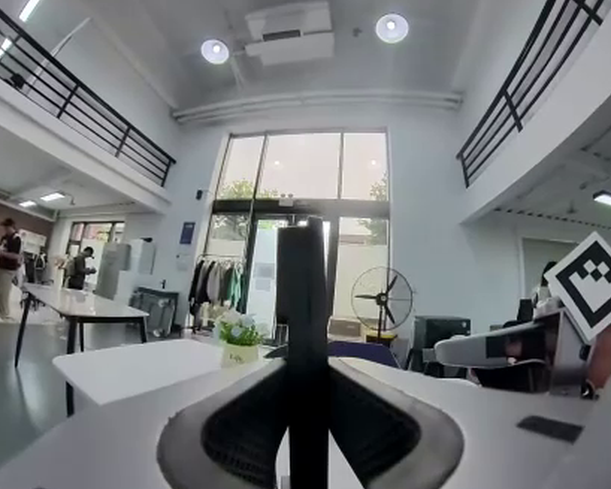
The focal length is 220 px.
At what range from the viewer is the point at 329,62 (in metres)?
3.784

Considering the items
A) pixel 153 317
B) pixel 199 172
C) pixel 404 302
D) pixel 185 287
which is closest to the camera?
pixel 404 302

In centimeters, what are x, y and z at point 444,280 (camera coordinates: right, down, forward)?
(217.4, 55.7, 318.6)

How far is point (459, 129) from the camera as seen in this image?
3655 mm

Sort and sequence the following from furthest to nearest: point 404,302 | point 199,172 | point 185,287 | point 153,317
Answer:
1. point 199,172
2. point 185,287
3. point 153,317
4. point 404,302

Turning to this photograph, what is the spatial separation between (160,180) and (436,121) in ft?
19.441

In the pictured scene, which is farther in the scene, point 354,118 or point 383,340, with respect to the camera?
point 354,118

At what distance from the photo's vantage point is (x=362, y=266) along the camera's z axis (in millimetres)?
3772

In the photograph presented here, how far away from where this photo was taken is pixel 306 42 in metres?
3.211

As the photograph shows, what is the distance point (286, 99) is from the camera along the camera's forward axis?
13.552 ft

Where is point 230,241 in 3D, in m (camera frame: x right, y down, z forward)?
(-1.434, -0.059, 4.204)

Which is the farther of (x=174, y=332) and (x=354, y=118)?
(x=354, y=118)

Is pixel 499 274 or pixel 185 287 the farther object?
pixel 185 287

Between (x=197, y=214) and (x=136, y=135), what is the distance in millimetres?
2074

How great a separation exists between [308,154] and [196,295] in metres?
3.424

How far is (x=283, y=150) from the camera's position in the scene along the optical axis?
4.581 m

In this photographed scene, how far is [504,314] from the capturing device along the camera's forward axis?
2.842 meters

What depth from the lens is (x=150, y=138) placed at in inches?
155.41

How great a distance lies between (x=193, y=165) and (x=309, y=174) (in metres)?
2.553

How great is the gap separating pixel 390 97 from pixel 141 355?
197.51 inches

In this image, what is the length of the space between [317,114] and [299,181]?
1584mm

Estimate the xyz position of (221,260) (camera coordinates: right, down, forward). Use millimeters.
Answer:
(-1573, 308, 4086)

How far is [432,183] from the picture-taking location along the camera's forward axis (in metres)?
3.606
